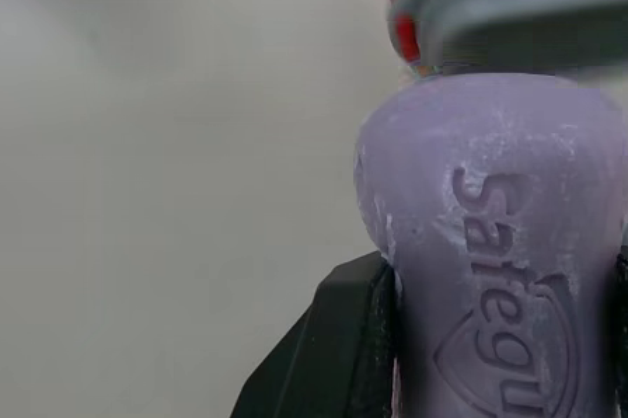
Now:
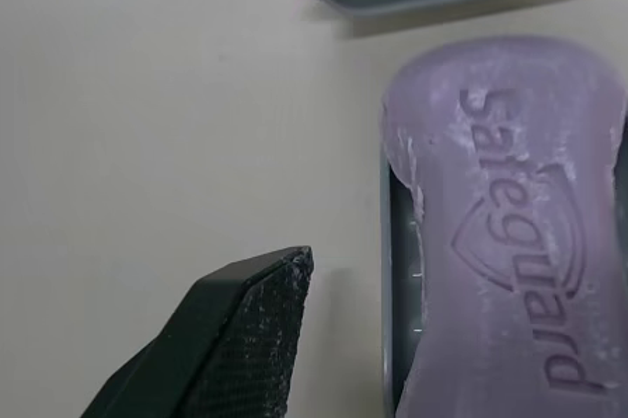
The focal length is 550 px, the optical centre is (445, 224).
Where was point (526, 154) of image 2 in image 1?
moved
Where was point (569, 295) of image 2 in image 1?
moved
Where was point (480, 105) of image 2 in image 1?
moved
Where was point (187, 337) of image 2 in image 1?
on the gripper
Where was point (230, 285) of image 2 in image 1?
on the gripper
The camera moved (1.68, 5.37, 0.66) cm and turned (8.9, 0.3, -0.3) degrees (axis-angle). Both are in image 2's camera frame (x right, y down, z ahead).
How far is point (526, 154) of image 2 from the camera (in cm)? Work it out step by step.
Same point in image 1: it moved, so can't triangulate
Estimated depth ≈ 9.1 cm
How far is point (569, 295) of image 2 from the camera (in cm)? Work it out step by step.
Same point in image 1: it moved, so can't triangulate
Estimated depth ≈ 8.2 cm
